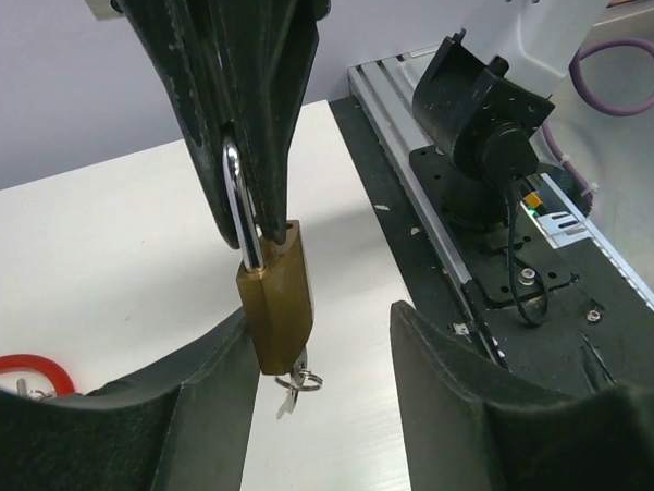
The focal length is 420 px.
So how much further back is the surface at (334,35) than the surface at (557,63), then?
30.4 cm.

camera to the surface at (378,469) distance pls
27.1 cm.

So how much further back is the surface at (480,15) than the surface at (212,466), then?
19.1 cm.

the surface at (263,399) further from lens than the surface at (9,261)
No.

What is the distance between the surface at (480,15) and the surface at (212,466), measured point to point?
30.1 cm.

